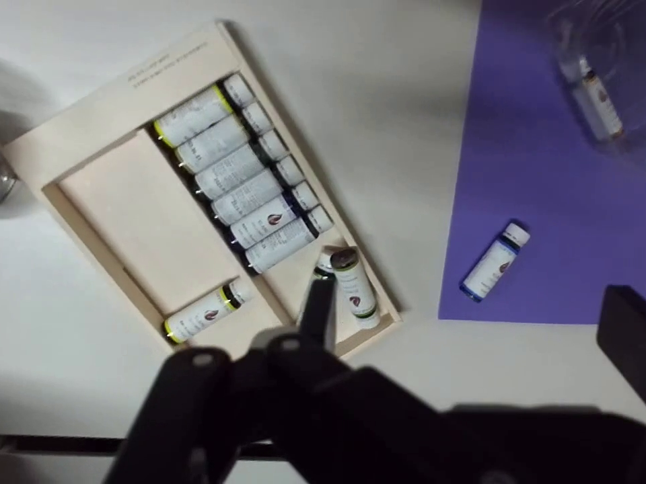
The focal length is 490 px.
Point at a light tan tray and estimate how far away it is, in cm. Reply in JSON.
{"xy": [93, 167], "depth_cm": 38.3}
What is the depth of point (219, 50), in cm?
35.9
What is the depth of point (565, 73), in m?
0.43
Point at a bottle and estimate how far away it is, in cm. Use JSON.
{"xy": [290, 239], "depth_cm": 40.4}
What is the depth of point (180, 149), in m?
0.38
